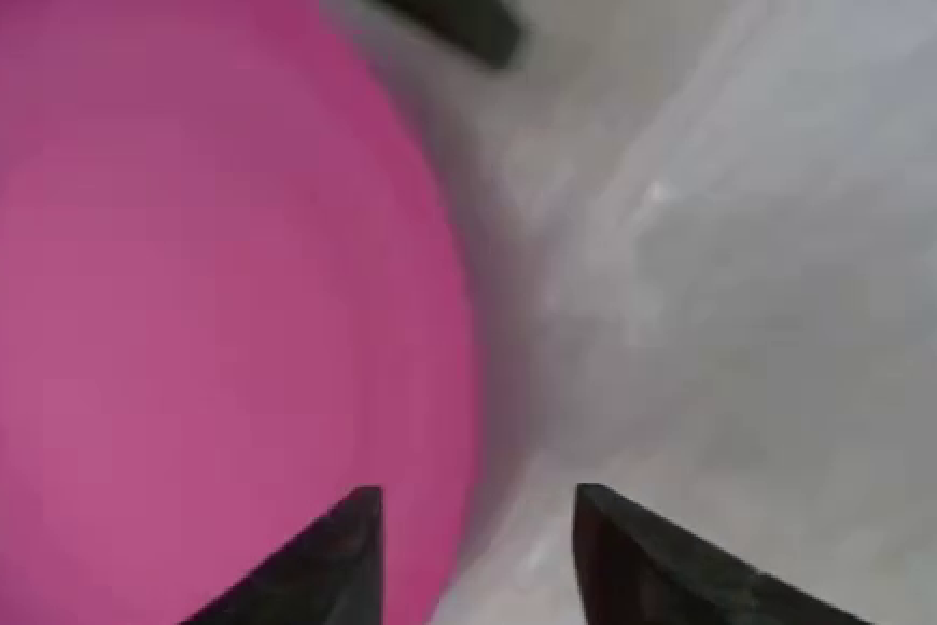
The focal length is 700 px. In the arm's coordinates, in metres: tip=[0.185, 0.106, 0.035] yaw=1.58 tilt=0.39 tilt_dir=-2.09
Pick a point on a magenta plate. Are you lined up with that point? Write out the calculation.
Magenta plate: at (102, 324)
Spot straight below the gripper: (551, 443)
Offset right in the image: about -0.125 m
Offset up in the image: about 0.026 m
Image right, in the arm's axes = (cos(yaw), sin(yaw)) = (cos(1.58), sin(1.58)) = (-0.009, 1.000)
Image up, in the arm's axes = (-sin(yaw), cos(yaw)) = (-1.000, -0.009)
Move = offset right * image right + offset up * image up = -0.125 * (-0.009, 1.000) + 0.026 * (-1.000, -0.009) = (-0.025, -0.125) m
Goal = tip + move = (0.185, 0.106) + (-0.025, -0.125) = (0.160, -0.019) m
Length of the move = sqrt((-0.025)^2 + (-0.125)^2) = 0.127 m
Lined up (within 0.02 m)? 0.127 >= 0.02, so no
